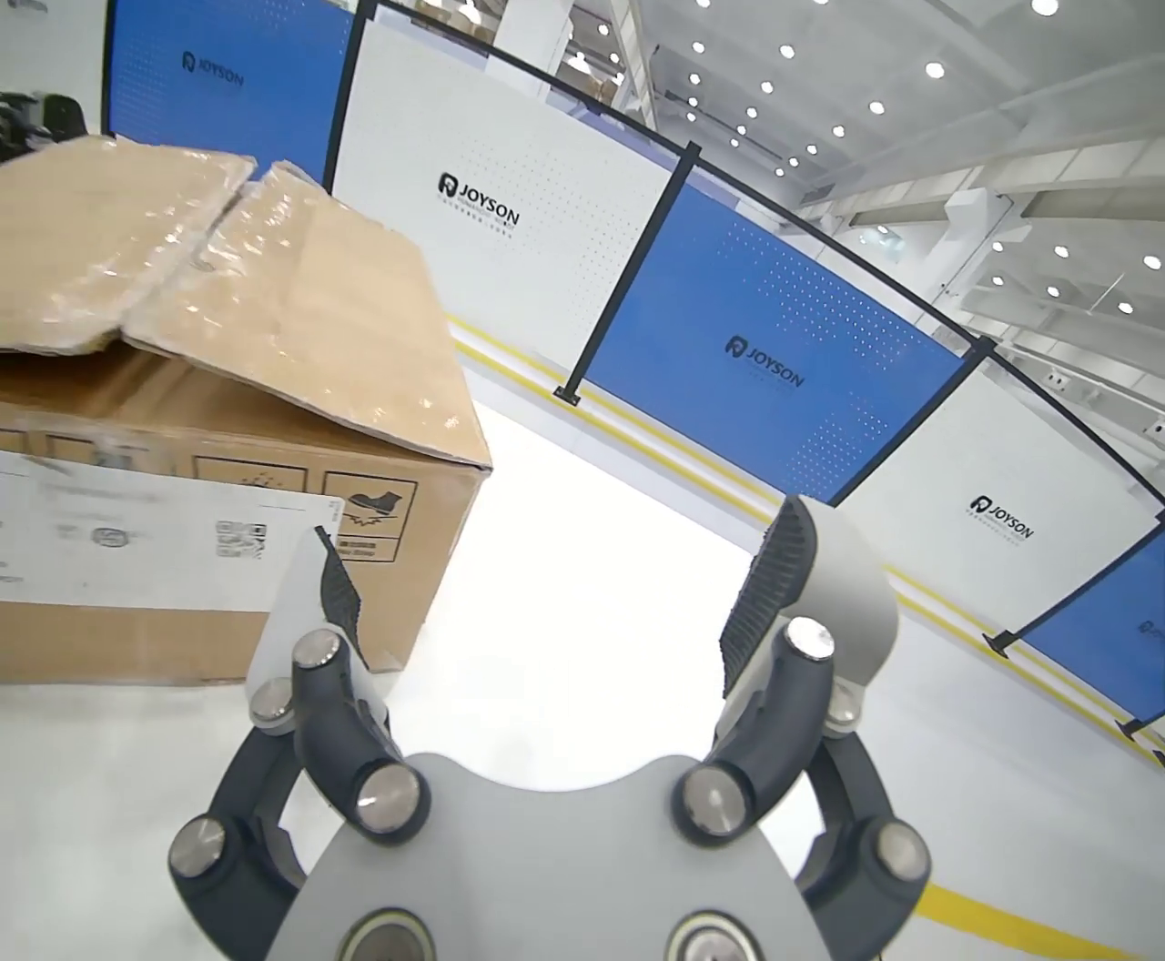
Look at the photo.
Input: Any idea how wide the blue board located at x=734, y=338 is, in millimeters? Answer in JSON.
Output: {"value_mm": 960}
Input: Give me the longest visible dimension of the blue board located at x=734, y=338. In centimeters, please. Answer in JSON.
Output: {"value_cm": 140.8}
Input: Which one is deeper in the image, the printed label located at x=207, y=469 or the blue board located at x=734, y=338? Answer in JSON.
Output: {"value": "blue board"}
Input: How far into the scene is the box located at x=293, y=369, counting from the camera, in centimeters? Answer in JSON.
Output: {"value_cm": 17.0}
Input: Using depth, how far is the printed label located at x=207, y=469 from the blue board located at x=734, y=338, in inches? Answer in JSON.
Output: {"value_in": 85.1}
